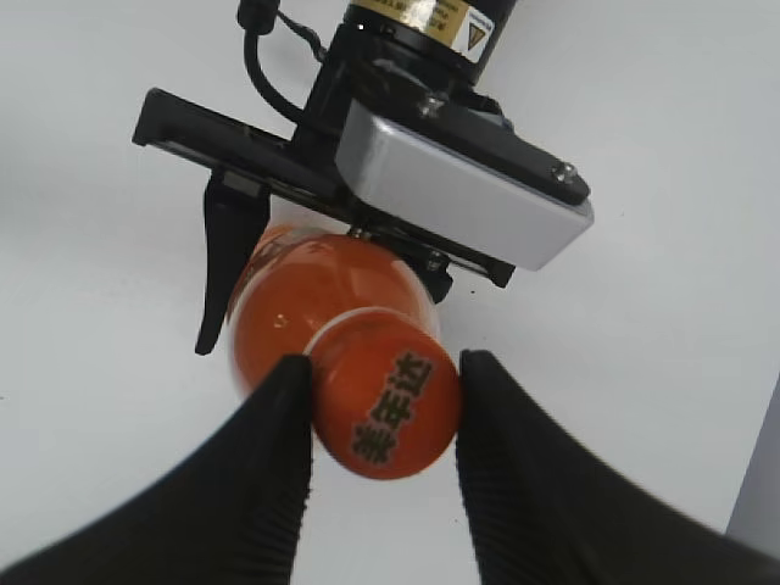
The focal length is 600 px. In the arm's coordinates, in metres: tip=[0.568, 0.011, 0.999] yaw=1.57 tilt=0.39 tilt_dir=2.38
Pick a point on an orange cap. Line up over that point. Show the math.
Orange cap: pixel (388, 408)
Where the gripper would land: (387, 396)
Gap right in the picture: about -0.002 m
Gap up in the picture: about 0.001 m
Picture right, in the arm's axes = (cos(yaw), sin(yaw)) = (cos(1.57), sin(1.57)) = (0.001, 1.000)
Picture up, in the arm's axes = (-sin(yaw), cos(yaw)) = (-1.000, 0.001)
Move = gap right * picture right + gap up * picture up = -0.002 * (0.001, 1.000) + 0.001 * (-1.000, 0.001) = (-0.001, -0.002) m
Goal = tip + move = (0.568, 0.011) + (-0.001, -0.002) = (0.567, 0.009) m
Length of the move = sqrt((-0.001)^2 + (-0.002)^2) = 0.002 m
Lined up before the move (within 0.02 m)? 0.002 < 0.02, so yes
